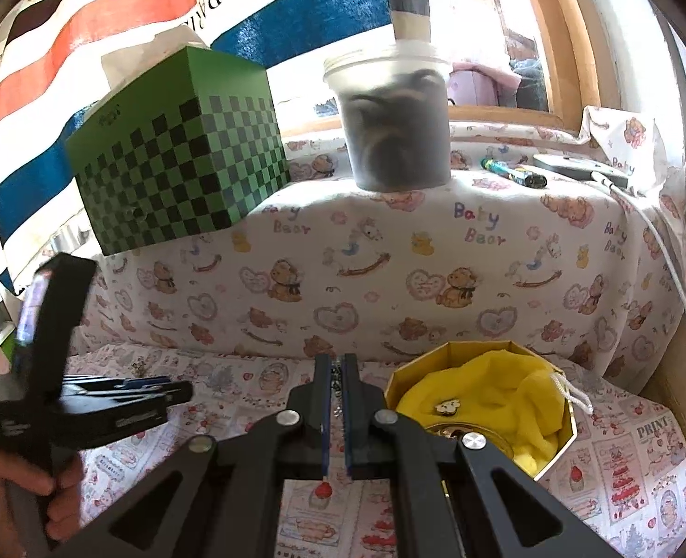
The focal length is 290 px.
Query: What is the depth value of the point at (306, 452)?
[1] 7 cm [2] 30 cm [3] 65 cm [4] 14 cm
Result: 1
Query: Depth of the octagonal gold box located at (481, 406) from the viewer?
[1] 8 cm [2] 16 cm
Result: 2
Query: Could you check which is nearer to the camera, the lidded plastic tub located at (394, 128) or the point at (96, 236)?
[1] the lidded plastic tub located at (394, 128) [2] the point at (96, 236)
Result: 1
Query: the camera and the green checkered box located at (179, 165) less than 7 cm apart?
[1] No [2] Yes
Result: 1
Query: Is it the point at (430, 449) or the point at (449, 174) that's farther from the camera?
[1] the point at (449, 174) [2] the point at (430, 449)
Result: 1
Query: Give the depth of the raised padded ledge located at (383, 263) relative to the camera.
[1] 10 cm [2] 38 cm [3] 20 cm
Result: 3
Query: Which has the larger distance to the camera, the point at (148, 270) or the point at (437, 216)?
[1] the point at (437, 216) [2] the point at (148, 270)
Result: 2
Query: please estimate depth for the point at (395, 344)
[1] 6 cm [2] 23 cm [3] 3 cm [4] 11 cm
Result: 2
